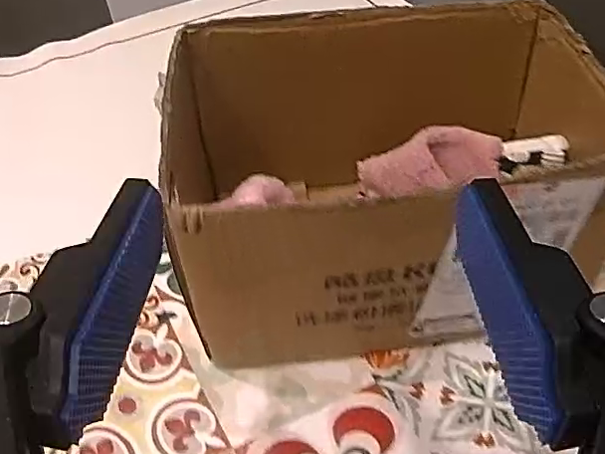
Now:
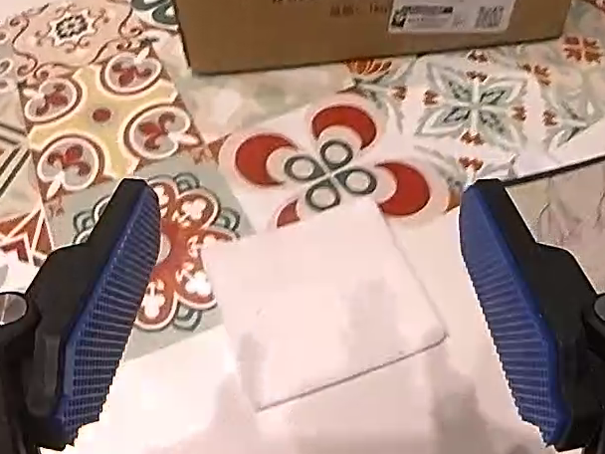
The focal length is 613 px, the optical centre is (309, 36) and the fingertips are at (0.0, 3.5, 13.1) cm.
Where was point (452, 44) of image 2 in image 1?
[469, 334]
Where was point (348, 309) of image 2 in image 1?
out of view
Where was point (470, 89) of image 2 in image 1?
[484, 383]
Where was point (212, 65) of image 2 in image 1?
[233, 359]
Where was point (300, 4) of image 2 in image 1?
[323, 326]
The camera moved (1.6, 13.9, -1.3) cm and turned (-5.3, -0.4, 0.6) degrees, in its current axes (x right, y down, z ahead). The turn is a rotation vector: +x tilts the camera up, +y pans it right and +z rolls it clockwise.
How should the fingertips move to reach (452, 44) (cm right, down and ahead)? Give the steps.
Same point in image 1: (469, 334)
Lens distortion: too large to triangulate
Depth by eye ≈ 34.9 cm
Right of the camera ≈ 8.3 cm
Down from the camera ≈ 0.4 cm
Offset = (right, down, depth) - fingertips = (8.3, 0.4, 34.9) - (0.0, 3.5, 13.1) = (8.3, -3.1, 21.8) cm
Between the fingers? no
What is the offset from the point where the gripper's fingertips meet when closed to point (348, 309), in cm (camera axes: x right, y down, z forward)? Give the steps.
Same point in image 1: out of view, so can't triangulate
Depth by eye ≈ 22.9 cm
Right of the camera ≈ 1.5 cm
Down from the camera ≈ 11.0 cm
Offset = (right, down, depth) - fingertips = (1.5, 11.0, 22.9) - (0.0, 3.5, 13.1) = (1.5, 7.5, 9.8) cm
Between the fingers? no
